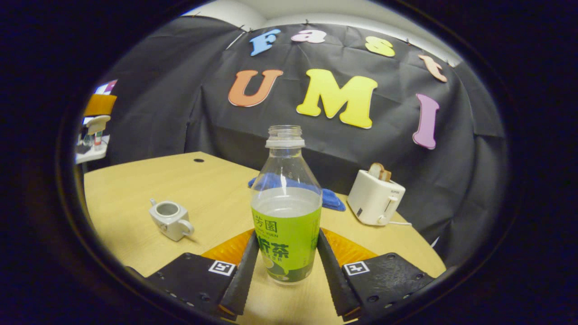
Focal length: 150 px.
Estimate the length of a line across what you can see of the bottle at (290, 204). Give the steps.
Real span ≈ 5.4 cm
Edge pixels: (251, 204), (321, 204)
Span in pixels = 321 - 251 = 70 px
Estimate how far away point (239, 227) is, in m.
0.27
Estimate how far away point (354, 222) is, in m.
0.40
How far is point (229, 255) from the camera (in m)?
0.08
